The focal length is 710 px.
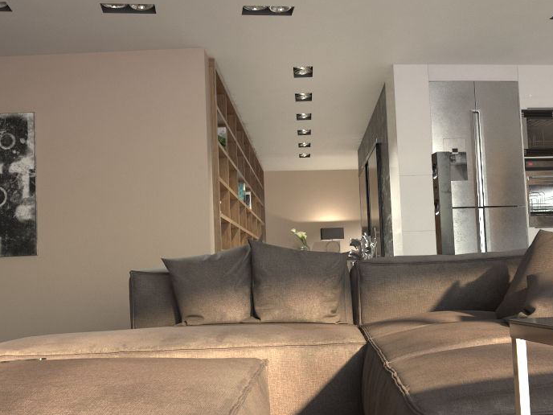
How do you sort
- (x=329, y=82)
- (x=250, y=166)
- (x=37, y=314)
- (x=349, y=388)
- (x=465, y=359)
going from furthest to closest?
(x=250, y=166) → (x=329, y=82) → (x=37, y=314) → (x=349, y=388) → (x=465, y=359)

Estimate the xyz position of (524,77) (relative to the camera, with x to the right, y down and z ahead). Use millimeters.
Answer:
(2349, -1228, 6622)

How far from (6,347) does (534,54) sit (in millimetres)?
5256

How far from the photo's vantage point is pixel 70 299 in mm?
5737

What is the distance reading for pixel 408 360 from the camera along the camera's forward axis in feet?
5.98

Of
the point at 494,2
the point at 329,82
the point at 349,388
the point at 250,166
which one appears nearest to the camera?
the point at 349,388

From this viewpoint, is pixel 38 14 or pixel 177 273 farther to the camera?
pixel 38 14

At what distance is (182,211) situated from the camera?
5.75 metres

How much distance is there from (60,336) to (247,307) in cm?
78

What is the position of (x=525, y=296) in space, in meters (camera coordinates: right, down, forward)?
(0.85, 0.30, 2.38)

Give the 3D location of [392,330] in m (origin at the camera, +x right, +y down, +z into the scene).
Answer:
(0.43, 0.46, 2.61)

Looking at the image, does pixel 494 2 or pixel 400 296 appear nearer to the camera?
pixel 400 296

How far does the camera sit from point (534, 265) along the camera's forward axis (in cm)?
244

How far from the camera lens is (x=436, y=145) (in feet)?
21.2

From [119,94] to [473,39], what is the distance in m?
2.96

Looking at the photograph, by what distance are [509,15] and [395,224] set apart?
2240 millimetres

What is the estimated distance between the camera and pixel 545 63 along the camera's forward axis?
21.6ft

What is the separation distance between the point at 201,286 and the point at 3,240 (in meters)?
3.23

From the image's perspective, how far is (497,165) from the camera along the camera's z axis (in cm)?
651

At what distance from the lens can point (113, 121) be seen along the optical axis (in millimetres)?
5847

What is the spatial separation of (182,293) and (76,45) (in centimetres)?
327

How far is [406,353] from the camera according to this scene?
6.41ft

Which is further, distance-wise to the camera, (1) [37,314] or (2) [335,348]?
(1) [37,314]
